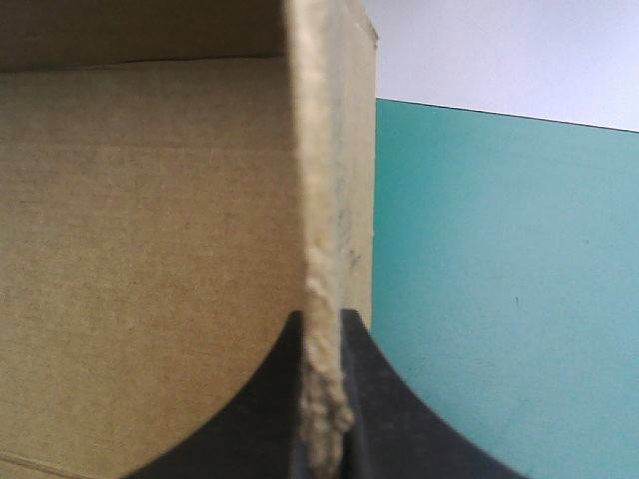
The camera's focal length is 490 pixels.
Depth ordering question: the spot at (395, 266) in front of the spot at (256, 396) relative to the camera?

no

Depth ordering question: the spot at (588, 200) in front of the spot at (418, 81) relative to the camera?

yes

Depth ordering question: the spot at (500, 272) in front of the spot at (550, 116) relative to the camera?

yes

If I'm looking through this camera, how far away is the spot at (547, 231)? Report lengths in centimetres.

Maybe 48.7 cm.

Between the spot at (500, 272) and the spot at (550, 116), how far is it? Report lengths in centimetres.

That's roughly 20.0 cm.

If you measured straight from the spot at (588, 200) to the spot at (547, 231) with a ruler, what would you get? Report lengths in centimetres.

Estimated: 5.3 cm.

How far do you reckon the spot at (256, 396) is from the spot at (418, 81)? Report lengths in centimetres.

Straight line: 60.2 cm.

